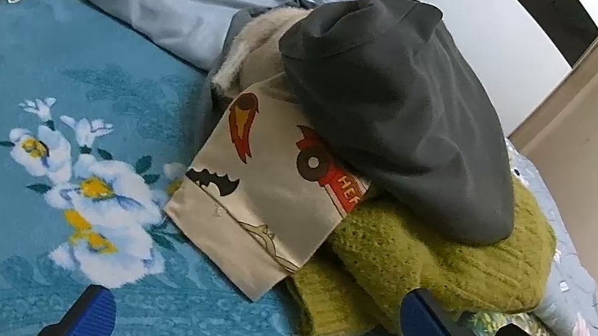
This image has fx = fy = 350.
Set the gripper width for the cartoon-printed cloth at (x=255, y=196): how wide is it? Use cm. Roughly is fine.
The breadth of the cartoon-printed cloth at (x=255, y=196) is about 12 centimetres.

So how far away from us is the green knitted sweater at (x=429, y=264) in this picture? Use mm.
The green knitted sweater at (x=429, y=264) has a depth from the camera of 240 millimetres.

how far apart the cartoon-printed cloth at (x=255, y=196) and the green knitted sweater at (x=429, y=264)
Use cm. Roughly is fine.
Between the cartoon-printed cloth at (x=255, y=196) and the green knitted sweater at (x=429, y=264), the distance is 15 centimetres.

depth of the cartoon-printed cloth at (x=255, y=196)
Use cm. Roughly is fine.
The cartoon-printed cloth at (x=255, y=196) has a depth from the camera of 25 centimetres.

